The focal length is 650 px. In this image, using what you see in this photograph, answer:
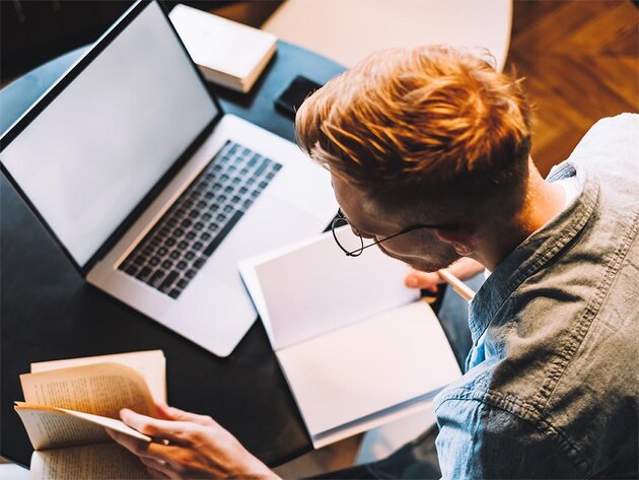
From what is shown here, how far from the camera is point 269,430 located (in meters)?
0.91

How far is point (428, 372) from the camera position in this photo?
3.06 ft

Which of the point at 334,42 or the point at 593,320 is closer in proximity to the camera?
the point at 593,320

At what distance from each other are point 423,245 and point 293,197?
0.36m

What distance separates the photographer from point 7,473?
1006 millimetres

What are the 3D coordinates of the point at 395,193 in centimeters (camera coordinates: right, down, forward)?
(8, -5, 68)

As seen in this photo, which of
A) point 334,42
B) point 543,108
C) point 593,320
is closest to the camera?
point 593,320

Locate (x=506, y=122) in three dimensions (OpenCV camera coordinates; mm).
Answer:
(189, -119, 658)

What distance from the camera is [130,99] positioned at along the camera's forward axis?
97 centimetres

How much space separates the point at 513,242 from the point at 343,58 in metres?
0.89

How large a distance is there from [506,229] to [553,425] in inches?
8.5

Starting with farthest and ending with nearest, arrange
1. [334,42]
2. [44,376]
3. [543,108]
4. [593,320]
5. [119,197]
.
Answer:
[543,108]
[334,42]
[119,197]
[44,376]
[593,320]

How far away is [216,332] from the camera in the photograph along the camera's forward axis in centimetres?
96

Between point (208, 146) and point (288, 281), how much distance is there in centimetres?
31

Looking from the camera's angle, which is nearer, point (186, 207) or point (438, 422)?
point (438, 422)

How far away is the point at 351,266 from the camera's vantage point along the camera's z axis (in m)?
0.98

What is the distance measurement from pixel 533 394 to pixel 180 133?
2.25ft

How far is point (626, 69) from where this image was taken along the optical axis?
2012 mm

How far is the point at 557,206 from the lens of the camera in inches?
30.0

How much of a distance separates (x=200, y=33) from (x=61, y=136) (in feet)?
1.27

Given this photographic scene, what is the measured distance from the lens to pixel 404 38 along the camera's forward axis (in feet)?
5.01

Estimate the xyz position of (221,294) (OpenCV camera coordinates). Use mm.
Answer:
(-149, 83, 991)

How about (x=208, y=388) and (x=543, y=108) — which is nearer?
(x=208, y=388)
